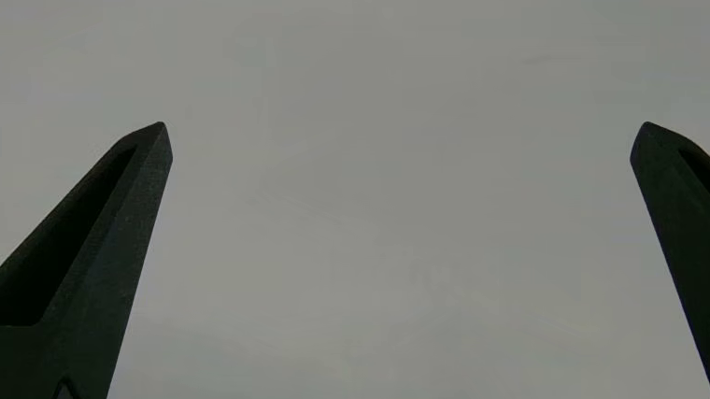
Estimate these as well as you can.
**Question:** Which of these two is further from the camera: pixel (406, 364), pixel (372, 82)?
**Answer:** Pixel (372, 82).

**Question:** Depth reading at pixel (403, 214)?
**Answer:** 23.4 cm.

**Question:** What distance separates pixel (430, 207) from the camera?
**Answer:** 23.6 cm.

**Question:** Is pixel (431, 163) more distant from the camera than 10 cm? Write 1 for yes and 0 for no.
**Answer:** 1

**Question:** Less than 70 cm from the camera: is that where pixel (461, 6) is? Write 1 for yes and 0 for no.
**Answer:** 1

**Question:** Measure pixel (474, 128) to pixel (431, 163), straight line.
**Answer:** 2.7 cm.

